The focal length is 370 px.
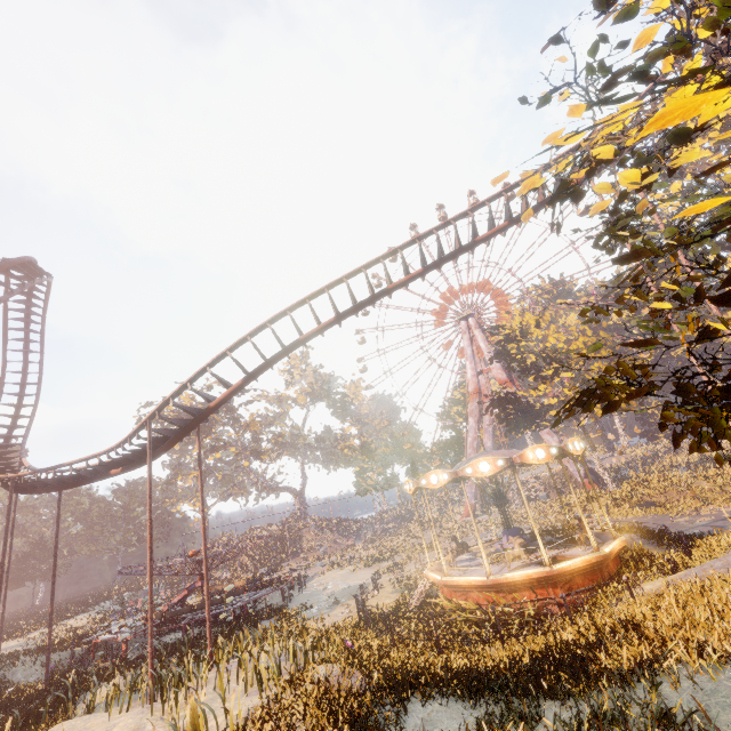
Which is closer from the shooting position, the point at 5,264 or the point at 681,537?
the point at 681,537

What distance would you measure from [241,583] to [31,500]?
205 ft

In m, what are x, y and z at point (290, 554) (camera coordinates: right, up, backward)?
(-10.11, -25.54, -49.38)

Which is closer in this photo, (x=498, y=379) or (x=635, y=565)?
(x=635, y=565)

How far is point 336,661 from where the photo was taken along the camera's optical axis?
10492 mm

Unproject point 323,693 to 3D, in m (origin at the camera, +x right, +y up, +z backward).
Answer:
(-0.94, -7.37, -8.20)

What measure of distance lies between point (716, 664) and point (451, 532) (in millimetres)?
33506

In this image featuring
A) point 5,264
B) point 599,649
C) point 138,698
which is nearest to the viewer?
point 599,649

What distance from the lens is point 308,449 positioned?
6644cm

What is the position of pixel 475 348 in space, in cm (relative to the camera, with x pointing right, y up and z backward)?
(1694, 255, -5619)

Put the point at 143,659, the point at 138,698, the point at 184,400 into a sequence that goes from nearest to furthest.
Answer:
the point at 138,698
the point at 143,659
the point at 184,400

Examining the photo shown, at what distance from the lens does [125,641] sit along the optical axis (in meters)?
19.4

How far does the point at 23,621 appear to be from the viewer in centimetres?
3706

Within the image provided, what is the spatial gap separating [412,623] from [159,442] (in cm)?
1262

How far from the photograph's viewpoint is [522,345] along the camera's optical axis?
35031mm

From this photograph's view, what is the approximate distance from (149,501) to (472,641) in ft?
40.3

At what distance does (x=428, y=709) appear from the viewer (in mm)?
7273

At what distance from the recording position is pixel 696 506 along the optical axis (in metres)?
24.8

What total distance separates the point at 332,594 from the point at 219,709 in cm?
1393

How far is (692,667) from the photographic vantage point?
17.8 feet

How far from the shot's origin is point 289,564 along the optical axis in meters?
42.7

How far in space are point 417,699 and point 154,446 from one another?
1418 cm

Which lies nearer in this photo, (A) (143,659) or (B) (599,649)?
(B) (599,649)
